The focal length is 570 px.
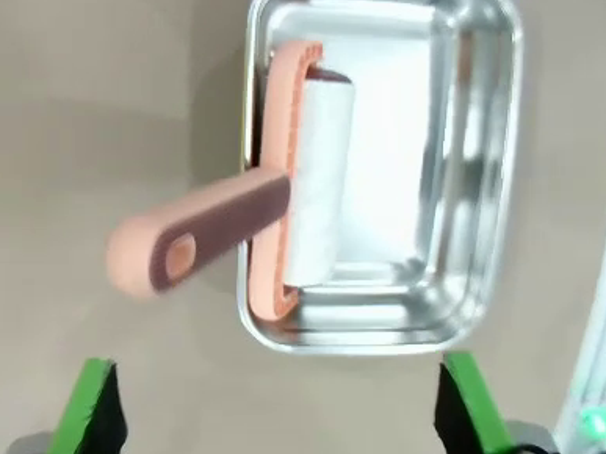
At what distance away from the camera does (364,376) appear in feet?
1.158

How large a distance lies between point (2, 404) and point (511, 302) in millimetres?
341

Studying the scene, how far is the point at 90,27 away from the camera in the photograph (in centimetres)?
27.0

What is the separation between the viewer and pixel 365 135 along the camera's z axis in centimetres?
30.7

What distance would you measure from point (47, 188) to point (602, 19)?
0.345 m

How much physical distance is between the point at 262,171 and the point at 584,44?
22.1cm

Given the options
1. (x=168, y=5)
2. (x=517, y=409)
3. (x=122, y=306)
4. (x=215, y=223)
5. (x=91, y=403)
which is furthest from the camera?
(x=517, y=409)

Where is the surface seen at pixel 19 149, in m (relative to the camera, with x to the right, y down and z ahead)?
(-0.155, -0.042, 0.283)

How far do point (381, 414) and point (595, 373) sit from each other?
0.345 meters

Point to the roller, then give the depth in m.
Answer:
(312,196), 0.263 m

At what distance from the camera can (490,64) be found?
26.9 centimetres

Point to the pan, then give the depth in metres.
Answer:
[483, 140], 0.283 metres

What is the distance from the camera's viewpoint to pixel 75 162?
29.0cm

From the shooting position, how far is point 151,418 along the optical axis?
342mm

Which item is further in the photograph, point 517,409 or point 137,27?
point 517,409

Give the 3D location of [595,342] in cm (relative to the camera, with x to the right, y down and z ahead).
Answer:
(31.8, 12.5, 55.3)

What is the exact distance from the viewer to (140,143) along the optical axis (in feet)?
0.958

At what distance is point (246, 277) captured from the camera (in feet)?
0.869
